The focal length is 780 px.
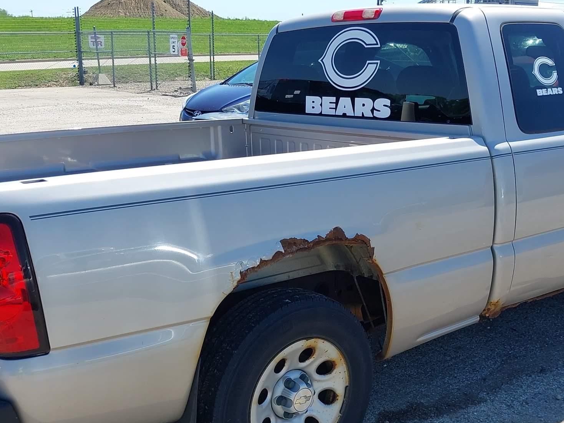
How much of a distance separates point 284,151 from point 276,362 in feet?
6.57

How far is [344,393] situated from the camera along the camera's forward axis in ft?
11.2

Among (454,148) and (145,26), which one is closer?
(454,148)

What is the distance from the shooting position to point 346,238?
324 centimetres

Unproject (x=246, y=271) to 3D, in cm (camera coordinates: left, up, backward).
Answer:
(13, -23, -296)

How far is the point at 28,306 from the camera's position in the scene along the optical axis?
2530mm

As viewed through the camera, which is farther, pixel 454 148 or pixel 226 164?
pixel 454 148

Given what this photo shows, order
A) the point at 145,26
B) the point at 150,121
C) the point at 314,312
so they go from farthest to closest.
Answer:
the point at 145,26 → the point at 150,121 → the point at 314,312

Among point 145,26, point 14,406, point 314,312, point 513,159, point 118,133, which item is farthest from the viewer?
point 145,26

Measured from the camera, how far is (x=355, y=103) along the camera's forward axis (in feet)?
14.6

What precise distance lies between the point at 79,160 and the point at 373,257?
200 cm

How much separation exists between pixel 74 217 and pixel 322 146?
2182 mm

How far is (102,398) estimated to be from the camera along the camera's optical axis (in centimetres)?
273

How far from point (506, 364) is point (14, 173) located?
3.05 metres

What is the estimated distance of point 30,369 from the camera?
2.56 m

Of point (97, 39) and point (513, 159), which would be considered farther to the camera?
point (97, 39)

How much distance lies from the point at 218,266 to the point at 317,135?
1834 millimetres

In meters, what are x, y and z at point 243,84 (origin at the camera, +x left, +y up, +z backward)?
(0.64, 2.10, -13.19)

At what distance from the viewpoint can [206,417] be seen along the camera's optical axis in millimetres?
2999

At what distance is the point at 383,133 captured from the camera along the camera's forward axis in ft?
13.6

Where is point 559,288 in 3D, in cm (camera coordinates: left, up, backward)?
(-160, -44, -440)

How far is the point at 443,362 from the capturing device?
4.72 metres

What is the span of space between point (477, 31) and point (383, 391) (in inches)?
79.0
